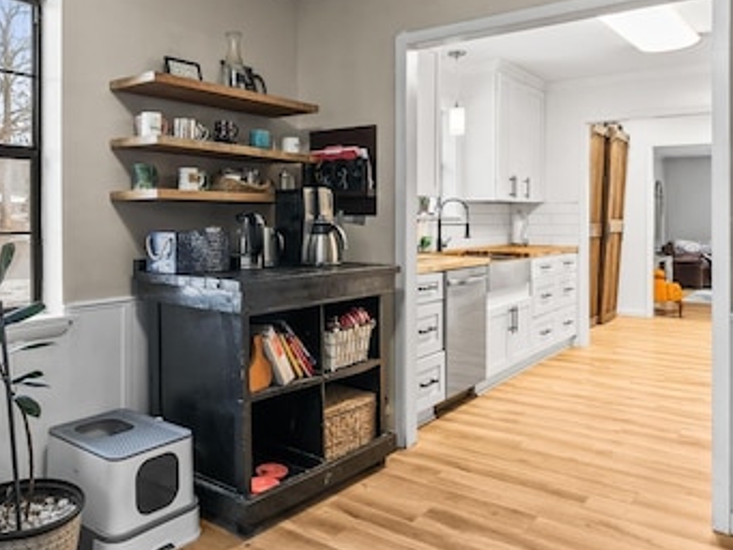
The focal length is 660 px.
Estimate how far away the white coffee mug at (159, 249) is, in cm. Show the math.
Edges: (162, 230), (162, 273)
Physical size: about 19.3 cm
Size in pixels = 273 - 230 = 43 px
Distance = focal length * physical size / size in pixels = 660 * 19.3 / 43 = 296.2 cm
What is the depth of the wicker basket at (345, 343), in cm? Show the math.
Edges: (322, 346), (371, 346)
Physical size: about 22.9 cm
Size in pixels = 371 - 322 = 49 px
Distance = focal length * physical size / size in pixels = 660 * 22.9 / 49 = 308.4 cm
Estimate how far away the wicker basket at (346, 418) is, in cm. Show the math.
Edges: (337, 385), (337, 458)
Physical size: about 34.6 cm
Size in pixels = 458 - 385 = 73 px
Distance = focal length * physical size / size in pixels = 660 * 34.6 / 73 = 312.8 cm
